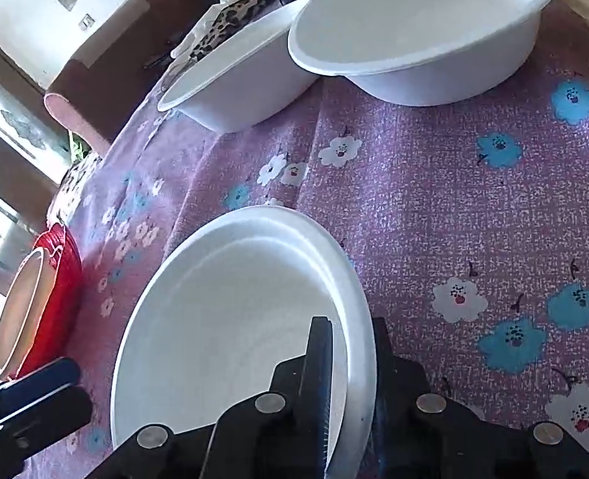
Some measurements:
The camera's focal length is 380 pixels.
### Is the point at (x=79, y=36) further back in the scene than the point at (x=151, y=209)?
Yep.

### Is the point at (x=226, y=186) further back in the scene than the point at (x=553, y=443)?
Yep.

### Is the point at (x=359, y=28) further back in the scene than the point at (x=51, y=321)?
Nope.

